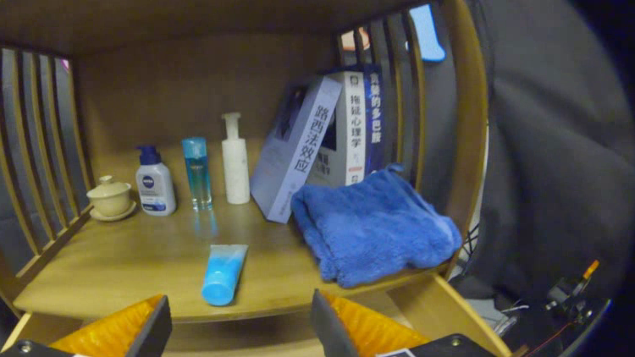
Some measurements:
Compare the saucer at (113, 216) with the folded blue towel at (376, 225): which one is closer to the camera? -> The folded blue towel
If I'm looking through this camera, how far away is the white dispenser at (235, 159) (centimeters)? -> About 47.4 cm
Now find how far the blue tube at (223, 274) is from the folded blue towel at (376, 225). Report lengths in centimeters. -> About 17.1 cm
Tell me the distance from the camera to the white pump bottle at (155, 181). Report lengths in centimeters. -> About 40.2 cm
